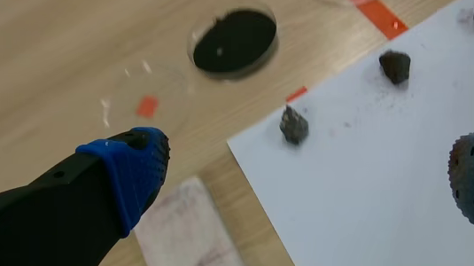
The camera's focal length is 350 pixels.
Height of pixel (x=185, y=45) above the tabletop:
0 cm
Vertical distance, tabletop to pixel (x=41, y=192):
20 cm
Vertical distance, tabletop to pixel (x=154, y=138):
16 cm
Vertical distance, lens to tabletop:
25 cm
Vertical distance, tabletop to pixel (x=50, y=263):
19 cm
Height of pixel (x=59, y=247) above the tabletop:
19 cm
